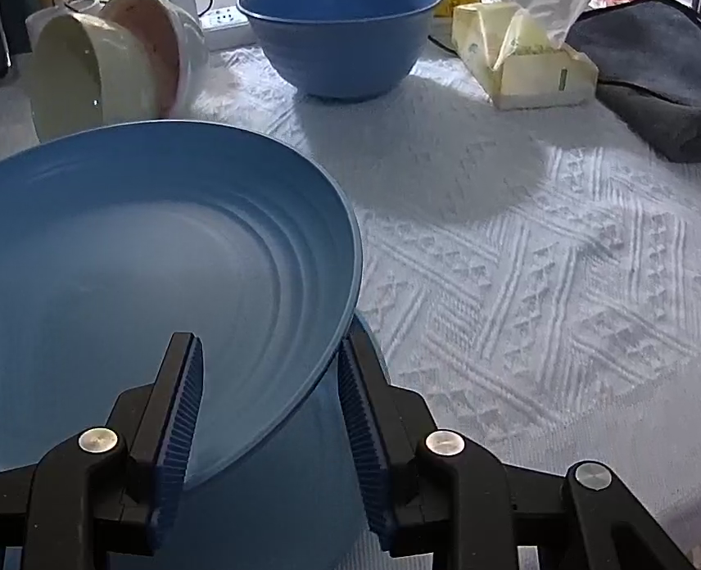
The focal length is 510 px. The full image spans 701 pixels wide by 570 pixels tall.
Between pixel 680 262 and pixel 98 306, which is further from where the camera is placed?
pixel 680 262

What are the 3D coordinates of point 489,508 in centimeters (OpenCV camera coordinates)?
(2.2, 3.4, 7.0)

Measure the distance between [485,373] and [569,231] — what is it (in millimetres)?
111

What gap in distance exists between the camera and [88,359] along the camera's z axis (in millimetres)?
159

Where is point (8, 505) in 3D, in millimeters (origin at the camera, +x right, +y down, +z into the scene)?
(-53, 39, 63)

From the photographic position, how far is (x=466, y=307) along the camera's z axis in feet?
0.81

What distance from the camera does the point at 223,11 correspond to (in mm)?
488

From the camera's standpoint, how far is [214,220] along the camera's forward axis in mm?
194

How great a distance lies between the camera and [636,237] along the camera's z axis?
26.9 cm

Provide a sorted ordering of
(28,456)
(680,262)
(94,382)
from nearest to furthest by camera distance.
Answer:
(28,456)
(94,382)
(680,262)

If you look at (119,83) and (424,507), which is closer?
(424,507)

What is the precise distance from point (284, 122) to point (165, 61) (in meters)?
0.10

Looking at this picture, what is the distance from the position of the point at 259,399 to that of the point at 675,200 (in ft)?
0.99

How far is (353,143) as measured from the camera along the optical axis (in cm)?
34.3

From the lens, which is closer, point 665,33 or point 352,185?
point 352,185

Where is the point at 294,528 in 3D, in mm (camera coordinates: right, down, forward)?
(-16, 86, 163)

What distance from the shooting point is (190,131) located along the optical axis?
0.679 ft

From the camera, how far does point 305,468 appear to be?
0.18 m

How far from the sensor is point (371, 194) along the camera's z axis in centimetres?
30.5

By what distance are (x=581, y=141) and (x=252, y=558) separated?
1.110 feet

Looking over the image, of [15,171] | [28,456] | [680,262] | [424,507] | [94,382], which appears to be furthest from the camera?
[680,262]

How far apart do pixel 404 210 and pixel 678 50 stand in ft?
1.11

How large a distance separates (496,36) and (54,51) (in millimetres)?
357
